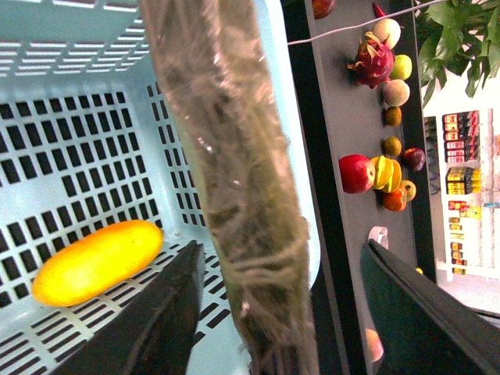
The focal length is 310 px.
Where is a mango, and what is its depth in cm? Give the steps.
Location: (98, 262)
Opposite edges: (83, 238), (111, 288)
Size in the image = √((111 − 83)² + (288 − 238)²) = 57 px
Physical size ≈ 5.6 cm
Depth = focal length × physical size ÷ size in the image = 310 × 5.6 ÷ 57 = 30.5 cm
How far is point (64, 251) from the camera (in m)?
0.29
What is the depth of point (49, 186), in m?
0.30
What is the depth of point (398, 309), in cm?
7.9
